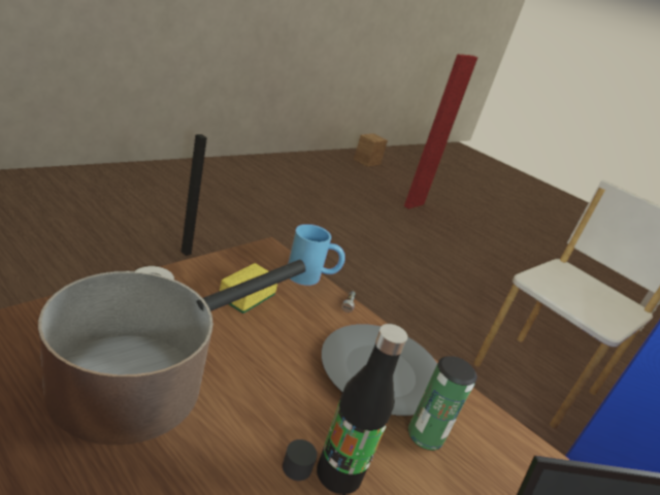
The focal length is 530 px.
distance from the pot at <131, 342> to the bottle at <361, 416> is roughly 14.9 in
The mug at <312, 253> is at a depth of 38.5 in.
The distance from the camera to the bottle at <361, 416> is 22.8 in.
